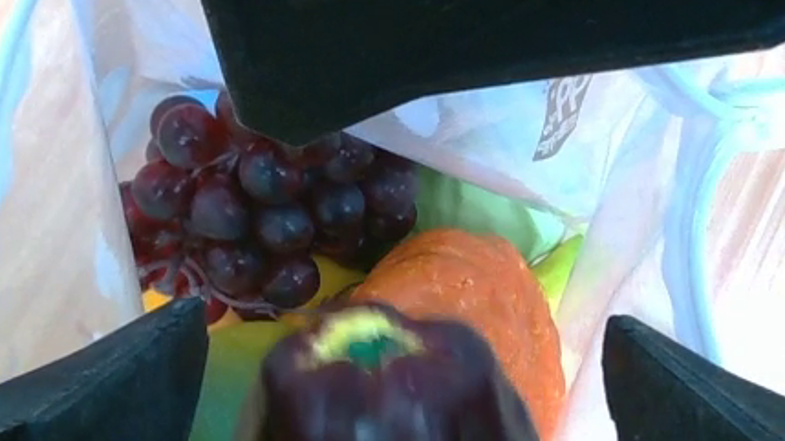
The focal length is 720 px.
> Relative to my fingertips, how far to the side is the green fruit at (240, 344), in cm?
5 centimeters to the left.
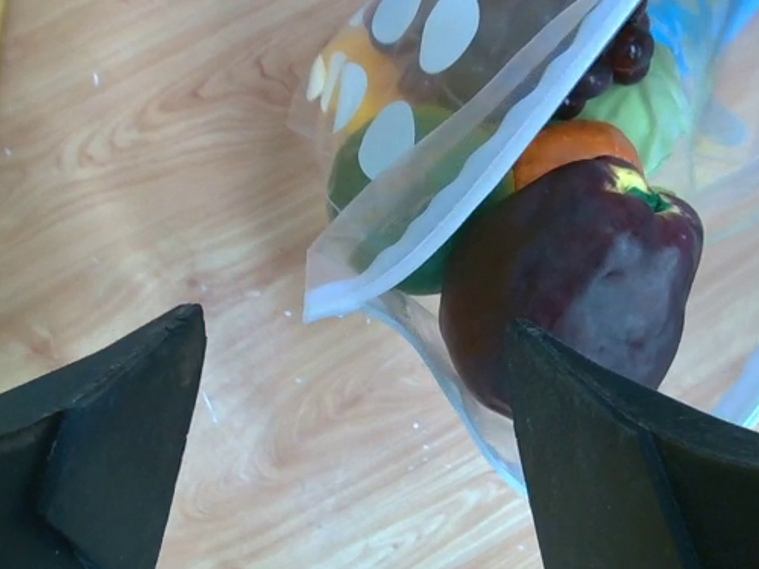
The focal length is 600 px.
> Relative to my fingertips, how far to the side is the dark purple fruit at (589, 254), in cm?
6 centimeters to the right.
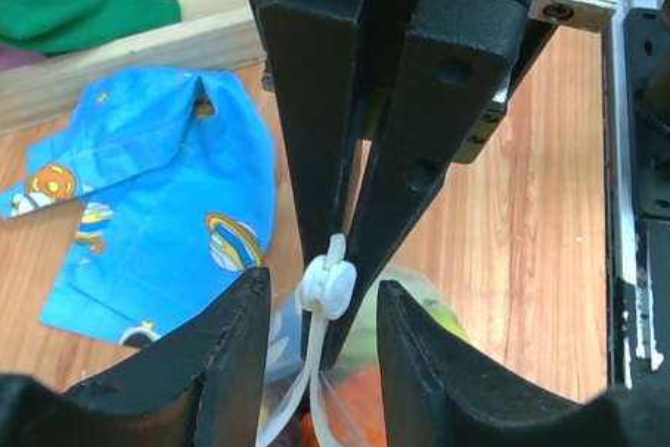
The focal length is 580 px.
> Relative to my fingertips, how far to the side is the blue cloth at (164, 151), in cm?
12 centimeters to the left.
